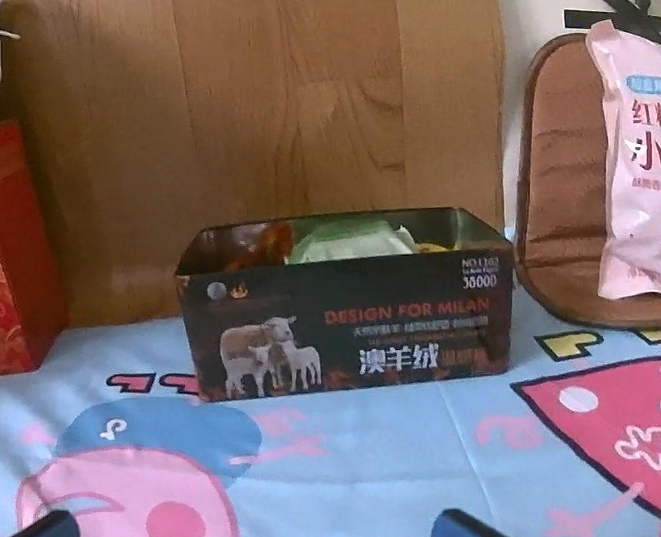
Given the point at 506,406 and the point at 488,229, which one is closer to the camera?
the point at 506,406

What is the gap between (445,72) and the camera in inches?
17.53

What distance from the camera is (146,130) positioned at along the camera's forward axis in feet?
1.466

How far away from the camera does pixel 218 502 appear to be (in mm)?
247

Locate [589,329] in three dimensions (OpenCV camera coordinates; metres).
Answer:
(0.198, 0.038, 0.394)

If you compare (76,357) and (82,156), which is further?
(82,156)

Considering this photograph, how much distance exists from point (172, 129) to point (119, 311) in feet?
0.566

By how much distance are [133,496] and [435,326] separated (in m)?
0.194

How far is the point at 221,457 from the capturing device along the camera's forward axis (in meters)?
0.280

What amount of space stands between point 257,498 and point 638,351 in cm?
28.4

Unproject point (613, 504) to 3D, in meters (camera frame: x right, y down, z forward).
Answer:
(0.138, 0.103, 0.226)

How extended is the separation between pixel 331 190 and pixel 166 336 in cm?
18.7

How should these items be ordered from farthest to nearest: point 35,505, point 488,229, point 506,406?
point 488,229
point 506,406
point 35,505

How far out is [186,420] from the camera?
0.314m

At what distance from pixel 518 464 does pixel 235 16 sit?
1.236 ft

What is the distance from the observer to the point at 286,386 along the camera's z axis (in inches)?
13.08

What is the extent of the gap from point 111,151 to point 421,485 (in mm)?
366

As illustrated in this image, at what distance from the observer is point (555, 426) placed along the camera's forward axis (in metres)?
0.286

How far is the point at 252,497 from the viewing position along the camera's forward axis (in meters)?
0.251

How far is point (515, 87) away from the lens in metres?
0.467

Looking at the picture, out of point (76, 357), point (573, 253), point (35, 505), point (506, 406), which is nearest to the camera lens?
point (35, 505)

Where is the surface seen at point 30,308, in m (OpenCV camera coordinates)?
(-0.238, 0.024, 0.403)

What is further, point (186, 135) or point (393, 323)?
point (186, 135)
